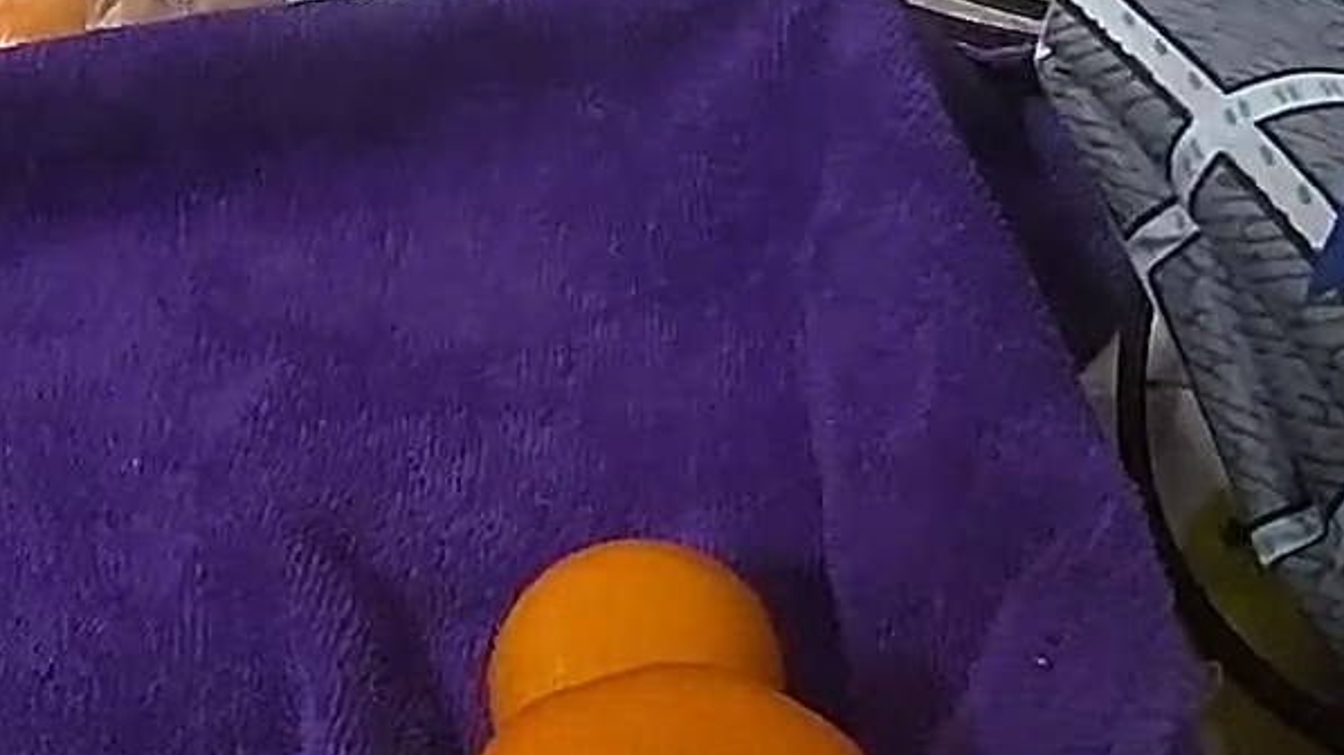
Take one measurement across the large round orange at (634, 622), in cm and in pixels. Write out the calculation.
Actual span ≈ 2.9 cm
Edge pixels: (496, 642), (760, 604)
Span in pixels = sqrt((760 - 496)^2 + (642 - 604)^2) = 267 px
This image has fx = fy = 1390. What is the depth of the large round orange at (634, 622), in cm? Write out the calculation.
Distance = focal length * actual span / span in pixels = 1390 * 2.9 / 267 = 15.1 cm
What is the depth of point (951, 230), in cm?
16.3
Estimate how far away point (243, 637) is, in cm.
16.5
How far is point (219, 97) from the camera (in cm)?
20.9
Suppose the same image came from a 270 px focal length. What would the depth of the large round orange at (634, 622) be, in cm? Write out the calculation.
Distance = focal length * actual span / span in pixels = 270 * 2.9 / 267 = 2.9 cm
